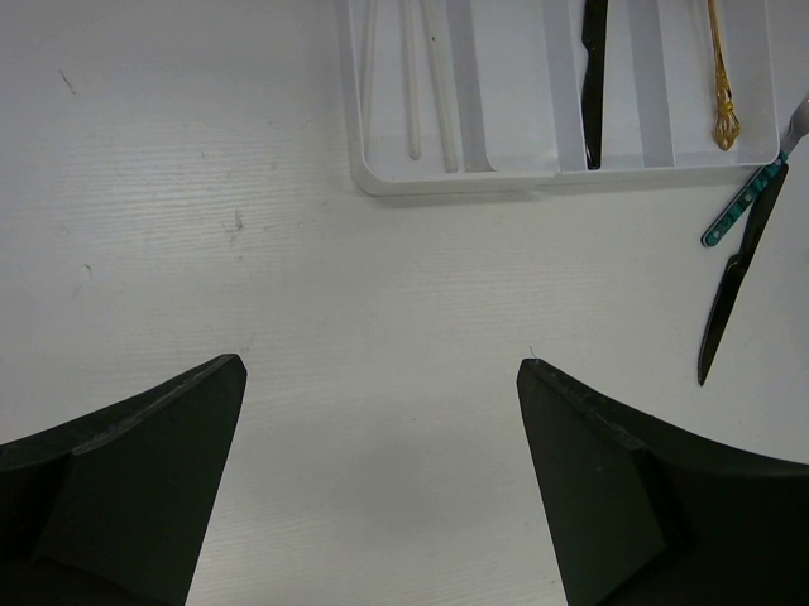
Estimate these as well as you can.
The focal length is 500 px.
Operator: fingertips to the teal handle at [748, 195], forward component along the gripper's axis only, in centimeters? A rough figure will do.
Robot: 27 cm along the approach axis.
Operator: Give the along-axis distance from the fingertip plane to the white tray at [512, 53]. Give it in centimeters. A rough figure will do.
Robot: Roughly 31 cm.
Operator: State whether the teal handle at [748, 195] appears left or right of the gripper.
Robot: My answer: right.
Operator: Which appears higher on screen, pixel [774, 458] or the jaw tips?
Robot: In the image, the jaw tips appear higher than pixel [774, 458].
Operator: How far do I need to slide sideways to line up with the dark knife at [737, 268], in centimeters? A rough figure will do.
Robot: 30 cm to the right to line up with the dark knife at [737, 268].
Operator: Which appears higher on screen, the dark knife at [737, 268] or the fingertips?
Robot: The dark knife at [737, 268] is higher in the camera image.
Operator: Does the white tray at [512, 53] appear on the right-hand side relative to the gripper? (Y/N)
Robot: Y
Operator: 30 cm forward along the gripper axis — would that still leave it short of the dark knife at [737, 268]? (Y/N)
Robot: N
